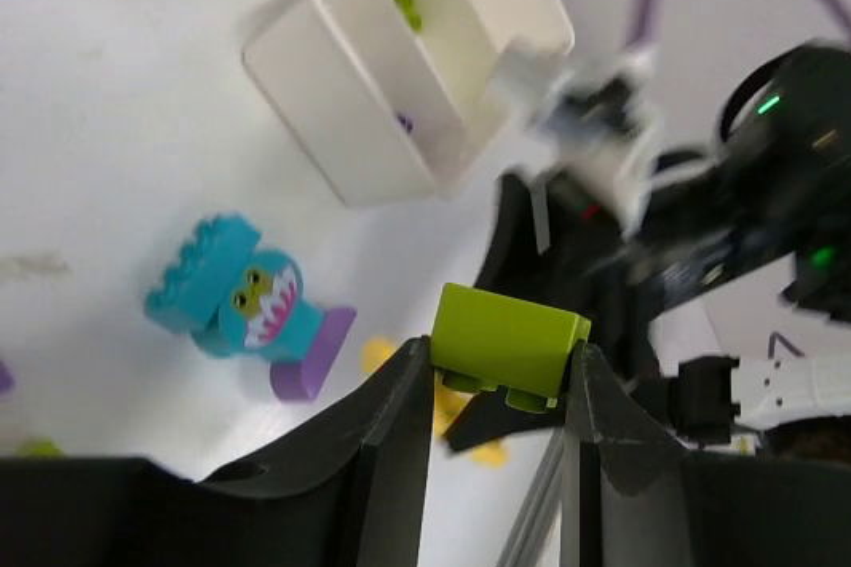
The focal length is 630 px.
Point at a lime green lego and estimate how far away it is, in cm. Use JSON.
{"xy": [495, 339], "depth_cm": 13.9}
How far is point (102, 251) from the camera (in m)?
0.31
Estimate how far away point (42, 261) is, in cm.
28.8
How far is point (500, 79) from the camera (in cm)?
23.8
